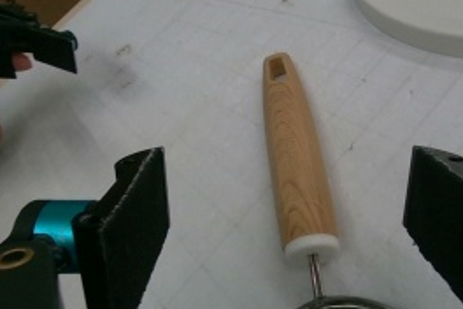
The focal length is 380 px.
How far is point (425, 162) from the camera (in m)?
0.09
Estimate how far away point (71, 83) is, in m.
0.35
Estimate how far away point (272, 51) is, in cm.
23.6
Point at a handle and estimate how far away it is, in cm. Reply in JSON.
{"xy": [306, 211], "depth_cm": 14.0}
